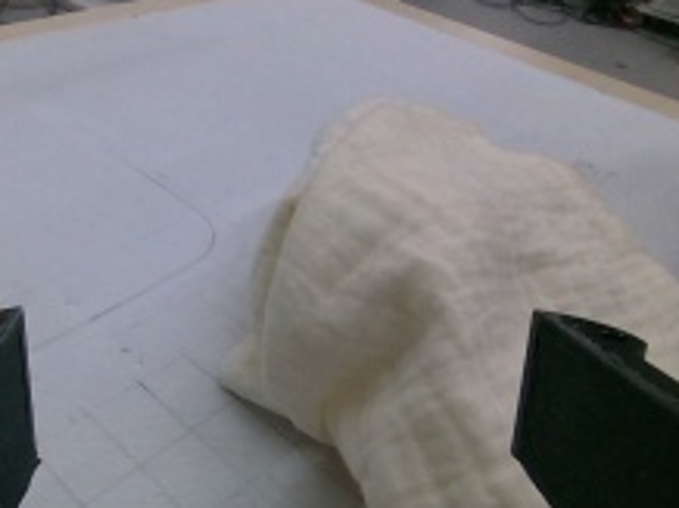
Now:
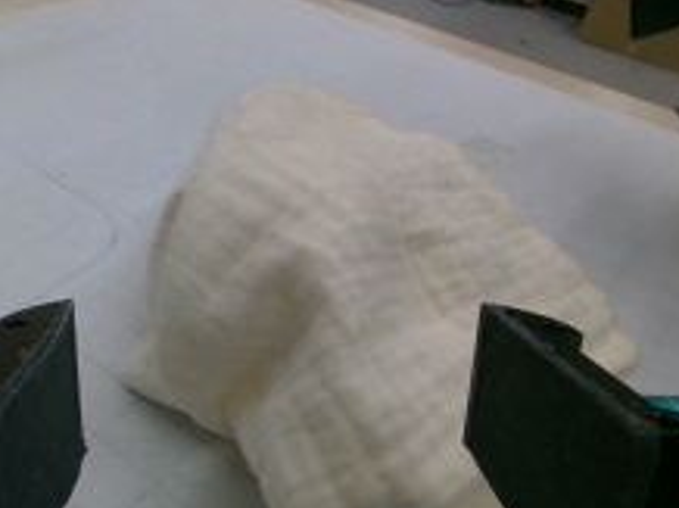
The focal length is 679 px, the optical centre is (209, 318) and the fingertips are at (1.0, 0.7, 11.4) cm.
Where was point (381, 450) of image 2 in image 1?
[491, 464]
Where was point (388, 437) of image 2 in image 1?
[499, 452]
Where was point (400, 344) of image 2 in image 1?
[510, 361]
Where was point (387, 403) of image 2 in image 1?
[499, 418]
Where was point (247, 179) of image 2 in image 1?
[363, 190]
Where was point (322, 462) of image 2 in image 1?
[430, 472]
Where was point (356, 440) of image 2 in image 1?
[466, 453]
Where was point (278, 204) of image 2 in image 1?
[394, 216]
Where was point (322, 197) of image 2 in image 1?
[438, 212]
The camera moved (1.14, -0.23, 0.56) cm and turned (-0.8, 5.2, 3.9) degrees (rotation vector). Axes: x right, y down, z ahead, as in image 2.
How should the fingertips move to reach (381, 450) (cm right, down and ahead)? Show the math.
Match in image 1: (491, 464)
Lens distortion: small
Corrected for the turn = (491, 464) rotated by (0.8, -5.2, -3.9) degrees = (429, 433)
Disparity in x = 429 − 381 = 48 px
Pixels from centre = 429 − 209 = 220 px
Depth = (focal length × move right − pixels from centre × move ahead) / disparity = (679 × 1.14 − 220 × 0.56) / 48 = (774.06 − 123.2) / 48 = 650.86 / 48 = 13.6 cm
Right of the camera = (x − centre x) × depth / focal length = (381 − 209) × 13.6 / 679 = 3.4 cm
Down from the camera = (y − centre y) × depth / focal length = (450 − 318) × 13.6 / 679 = 2.6 cm
Offset = (right, down, depth) − fingertips = (3.4, 2.6, 13.6) − (1.0, 0.7, 11.4) = (2.4, 1.9, 2.2) cm
Would closing now pinch that exact spot? no
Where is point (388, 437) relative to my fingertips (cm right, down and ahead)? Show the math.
Match in image 1: (499, 452)
Lens distortion: small
Corrected for the turn = (499, 452) rotated by (0.8, -5.2, -3.9) degrees = (436, 421)
Disparity in x = 436 − 388 = 48 px
Pixels from centre = 436 − 209 = 227 px
Depth = (focal length × move right − pixels from centre × move ahead) / disparity = (679 × 1.14 − 227 × 0.56) / 48 = (774.06 − 127.12) / 48 = 646.94 / 48 = 13.5 cm
Right of the camera = (x − centre x) × depth / focal length = (388 − 209) × 13.5 / 679 = 3.6 cm
Down from the camera = (y − centre y) × depth / focal length = (437 − 318) × 13.5 / 679 = 2.4 cm
Offset = (right, down, depth) − fingertips = (3.6, 2.4, 13.5) − (1.0, 0.7, 11.4) = (2.6, 1.7, 2.1) cm
Would closing now pinch that exact spot? no
